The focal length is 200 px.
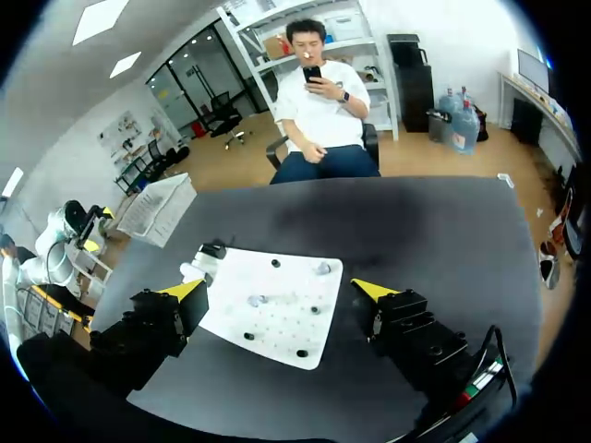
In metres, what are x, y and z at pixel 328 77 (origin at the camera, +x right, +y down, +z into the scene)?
(0.231, -0.733, 0.837)

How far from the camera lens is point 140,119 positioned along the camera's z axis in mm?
3385

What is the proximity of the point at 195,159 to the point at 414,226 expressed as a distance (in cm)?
378.2

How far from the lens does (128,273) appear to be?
470 mm

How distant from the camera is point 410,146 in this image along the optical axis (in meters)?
1.453

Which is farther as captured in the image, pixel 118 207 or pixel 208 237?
pixel 118 207

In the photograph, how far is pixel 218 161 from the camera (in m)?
2.746

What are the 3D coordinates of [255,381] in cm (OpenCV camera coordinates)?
(-4.0, 22.5, 19.0)

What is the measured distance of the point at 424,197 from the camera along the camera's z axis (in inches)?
10.90

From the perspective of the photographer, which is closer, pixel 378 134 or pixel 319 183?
pixel 319 183

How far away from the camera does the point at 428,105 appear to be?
49.68 inches

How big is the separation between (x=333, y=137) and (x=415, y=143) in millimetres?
1192

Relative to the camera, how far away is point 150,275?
0.420 metres

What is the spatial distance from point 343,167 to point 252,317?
0.690 meters

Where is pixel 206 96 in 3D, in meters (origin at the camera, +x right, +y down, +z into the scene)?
(-1.728, -2.621, 3.481)

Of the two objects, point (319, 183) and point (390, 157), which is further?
point (390, 157)

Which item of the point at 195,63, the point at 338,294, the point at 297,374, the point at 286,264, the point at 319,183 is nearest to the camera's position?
the point at 297,374

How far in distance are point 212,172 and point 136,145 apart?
9.361ft

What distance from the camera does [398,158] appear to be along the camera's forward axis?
1.419 m

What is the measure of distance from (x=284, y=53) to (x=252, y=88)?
2.420 m

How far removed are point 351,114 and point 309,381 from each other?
1.066 metres

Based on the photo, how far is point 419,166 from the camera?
1271 mm

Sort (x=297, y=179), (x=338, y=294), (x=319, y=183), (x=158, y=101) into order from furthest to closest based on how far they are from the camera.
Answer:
(x=158, y=101) > (x=297, y=179) > (x=319, y=183) > (x=338, y=294)
